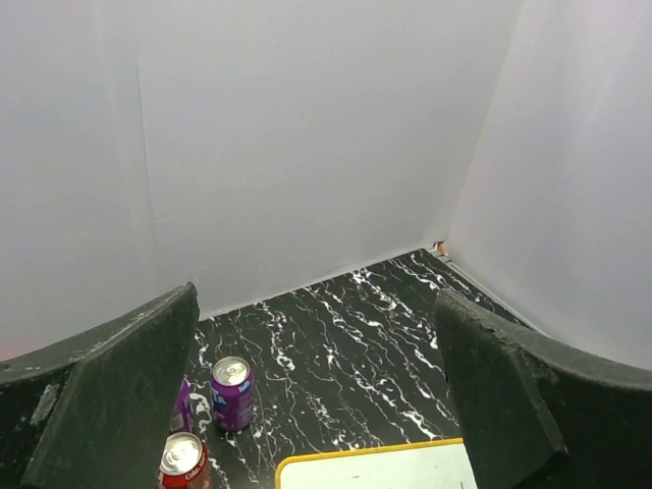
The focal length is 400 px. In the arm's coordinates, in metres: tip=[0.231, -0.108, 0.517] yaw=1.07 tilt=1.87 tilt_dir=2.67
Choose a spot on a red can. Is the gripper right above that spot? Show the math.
Red can: at (184, 469)
Spot straight below the gripper: below the image
Gap right in the image ≈ -0.117 m
Gap up in the image ≈ 0.135 m
Image right, in the arm's axes = (cos(yaw), sin(yaw)) = (cos(1.07), sin(1.07)) = (0.480, 0.877)
Image up, in the arm's axes = (-sin(yaw), cos(yaw)) = (-0.877, 0.480)
Move = gap right * image right + gap up * image up = -0.117 * (0.480, 0.877) + 0.135 * (-0.877, 0.480) = (-0.175, -0.038) m
Goal = tip + move = (0.231, -0.108) + (-0.175, -0.038) = (0.056, -0.146) m
Distance to move = sqrt((-0.175)^2 + (-0.038)^2) = 0.179 m
Lined up (within 0.02 m)? 0.179 >= 0.02, so no
